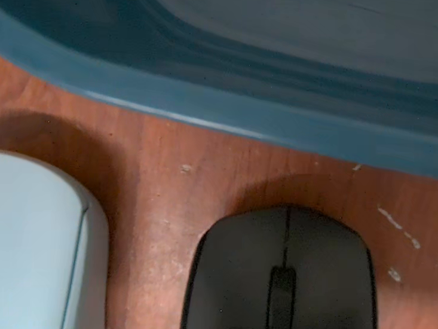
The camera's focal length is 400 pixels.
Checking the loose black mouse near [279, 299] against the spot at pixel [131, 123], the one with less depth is the loose black mouse near [279, 299].
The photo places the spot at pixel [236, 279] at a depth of 11.2 cm.
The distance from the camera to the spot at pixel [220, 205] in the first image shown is 12.9 cm.
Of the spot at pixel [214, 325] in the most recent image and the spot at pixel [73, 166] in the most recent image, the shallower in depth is the spot at pixel [214, 325] in the most recent image.
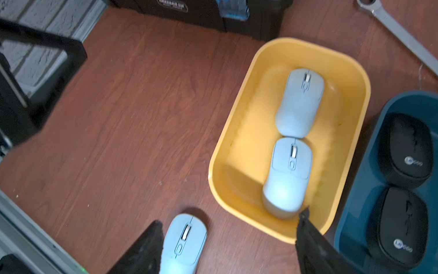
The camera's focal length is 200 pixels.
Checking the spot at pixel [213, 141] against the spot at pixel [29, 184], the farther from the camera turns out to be the spot at pixel [29, 184].
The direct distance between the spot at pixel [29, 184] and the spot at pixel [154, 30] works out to 35.7 cm.
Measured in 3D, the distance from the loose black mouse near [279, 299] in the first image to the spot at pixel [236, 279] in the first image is 1.3 cm.
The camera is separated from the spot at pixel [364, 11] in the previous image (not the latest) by 10.9 cm.
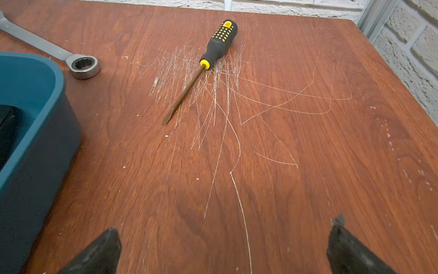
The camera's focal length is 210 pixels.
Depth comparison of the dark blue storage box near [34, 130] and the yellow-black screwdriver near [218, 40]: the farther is the yellow-black screwdriver.
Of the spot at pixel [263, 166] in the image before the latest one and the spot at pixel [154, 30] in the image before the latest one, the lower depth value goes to the spot at pixel [263, 166] in the image before the latest one.
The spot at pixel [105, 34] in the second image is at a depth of 42.8 cm.
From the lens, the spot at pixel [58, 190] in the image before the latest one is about 38.5 cm away.
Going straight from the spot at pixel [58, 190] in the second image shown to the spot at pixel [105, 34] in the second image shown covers 30.1 cm.
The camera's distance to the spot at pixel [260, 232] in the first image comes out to 11.3 cm.
